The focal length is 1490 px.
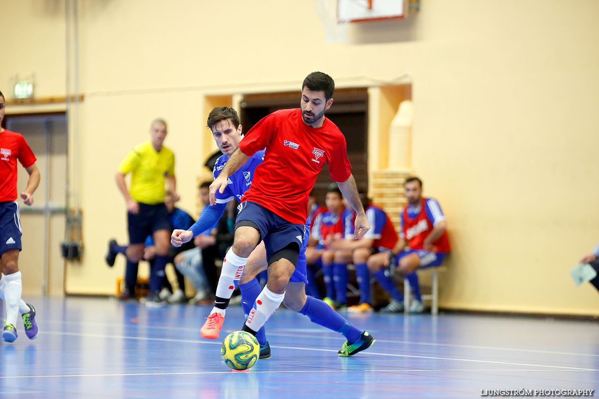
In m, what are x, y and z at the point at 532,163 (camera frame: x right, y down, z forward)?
(3.00, -0.46, 19.19)

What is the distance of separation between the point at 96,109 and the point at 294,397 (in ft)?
63.8

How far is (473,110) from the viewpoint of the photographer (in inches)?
786

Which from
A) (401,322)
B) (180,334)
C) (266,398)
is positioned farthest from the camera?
(401,322)

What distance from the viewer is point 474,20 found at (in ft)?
65.7

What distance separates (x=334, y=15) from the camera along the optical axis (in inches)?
831

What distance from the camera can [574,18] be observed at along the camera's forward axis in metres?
18.8

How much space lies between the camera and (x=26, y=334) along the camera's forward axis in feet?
37.7

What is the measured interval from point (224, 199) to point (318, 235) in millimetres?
11957

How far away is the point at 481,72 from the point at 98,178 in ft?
26.5

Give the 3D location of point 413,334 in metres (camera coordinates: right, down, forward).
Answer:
(1.05, 1.24, 13.62)

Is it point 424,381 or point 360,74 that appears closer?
point 424,381

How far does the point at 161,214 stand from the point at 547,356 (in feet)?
33.5

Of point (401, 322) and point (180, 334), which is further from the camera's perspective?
point (401, 322)

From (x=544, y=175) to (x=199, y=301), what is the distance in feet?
18.2

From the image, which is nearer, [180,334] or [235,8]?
[180,334]

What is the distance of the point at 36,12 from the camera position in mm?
26469

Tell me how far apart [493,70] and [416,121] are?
1460 millimetres

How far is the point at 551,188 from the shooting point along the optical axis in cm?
1894

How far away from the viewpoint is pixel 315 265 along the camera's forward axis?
21531 millimetres

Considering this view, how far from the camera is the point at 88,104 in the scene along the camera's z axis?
25.6m

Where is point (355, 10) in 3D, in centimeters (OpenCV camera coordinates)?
(79, -264, 2086)

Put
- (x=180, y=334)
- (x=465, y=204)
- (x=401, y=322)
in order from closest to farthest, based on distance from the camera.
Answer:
(x=180, y=334), (x=401, y=322), (x=465, y=204)
